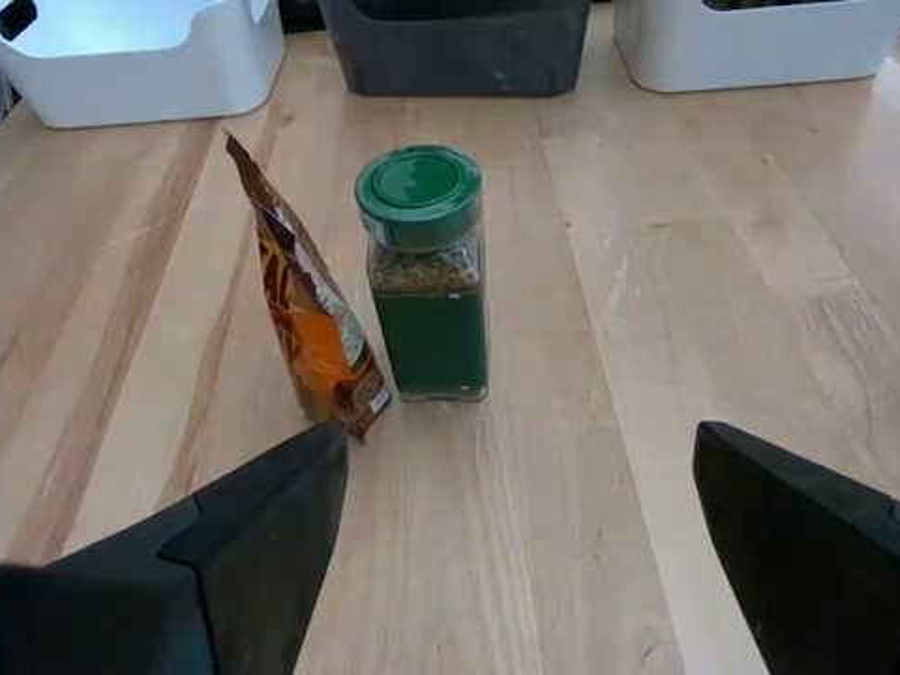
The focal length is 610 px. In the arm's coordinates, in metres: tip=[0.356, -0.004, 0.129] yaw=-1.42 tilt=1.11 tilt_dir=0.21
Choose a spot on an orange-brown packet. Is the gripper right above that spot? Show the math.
Orange-brown packet: at (314, 319)
Spot straight below the gripper: (540, 660)
Error right in the picture ≈ -0.070 m
Error up in the picture ≈ 0.088 m
Picture right, in the arm's axes = (cos(yaw), sin(yaw)) = (cos(-1.42), sin(-1.42)) = (0.150, -0.989)
Picture up, in the arm's axes = (-sin(yaw), cos(yaw)) = (0.989, 0.150)
Move = error right × picture right + error up × picture up = -0.070 × (0.150, -0.989) + 0.088 × (0.989, 0.150) = (0.077, 0.082) m
New position = tip + move = (0.356, -0.004) + (0.077, 0.082) = (0.433, 0.078) m
Distance to move = √(0.077² + 0.082²) = 0.112 m
Lined up (within 0.02 m)? 0.112 ≥ 0.02, so no
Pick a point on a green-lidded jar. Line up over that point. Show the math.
Green-lidded jar: at (420, 272)
Spot straight below the gripper: (540, 660)
Error right in the picture ≈ -0.033 m
Error up in the picture ≈ 0.105 m
Picture right, in the arm's axes = (cos(yaw), sin(yaw)) = (cos(-1.42), sin(-1.42)) = (0.150, -0.989)
Picture up, in the arm's axes = (-sin(yaw), cos(yaw)) = (0.989, 0.150)
Move = error right × picture right + error up × picture up = -0.033 × (0.150, -0.989) + 0.105 × (0.989, 0.150) = (0.099, 0.048) m
New position = tip + move = (0.356, -0.004) + (0.099, 0.048) = (0.455, 0.044) m
Distance to move = √(0.099² + 0.048²) = 0.110 m
Lined up before the move (within 0.02 m)? 0.110 ≥ 0.02, so no
